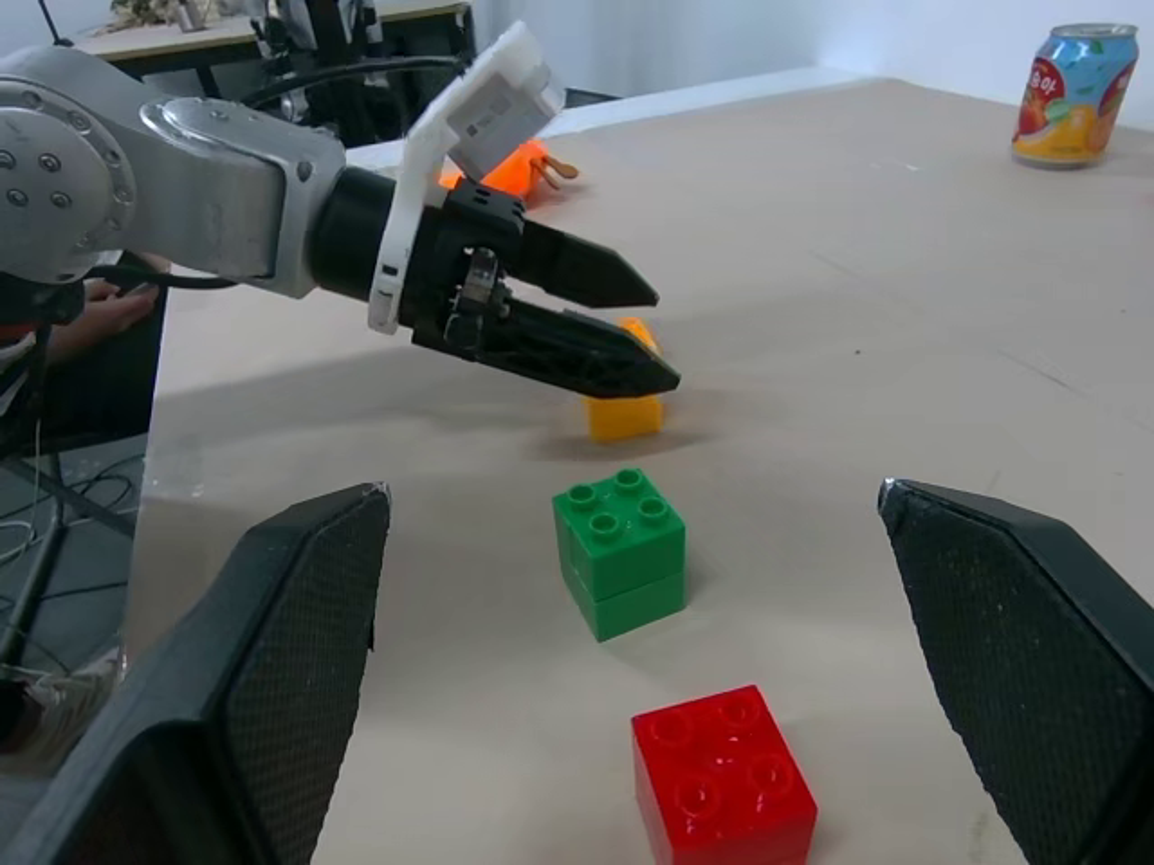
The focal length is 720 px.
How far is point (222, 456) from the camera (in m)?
0.32
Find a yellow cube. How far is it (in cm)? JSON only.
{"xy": [615, 418], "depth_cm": 29.1}
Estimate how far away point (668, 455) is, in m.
0.28
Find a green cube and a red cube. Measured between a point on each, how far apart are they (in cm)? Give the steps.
Green cube: pixel (619, 532), depth ≈ 20.1 cm
Red cube: pixel (723, 793), depth ≈ 13.9 cm
Offset in the image plane ≈ 4.6 cm
Depth offset = 20.1 − 13.9 = 6.2 cm
Total distance = √(offset in the image plane² + depth offset²) = √(4.6² + 6.2²) = 7.7 cm
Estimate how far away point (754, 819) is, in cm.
13.4
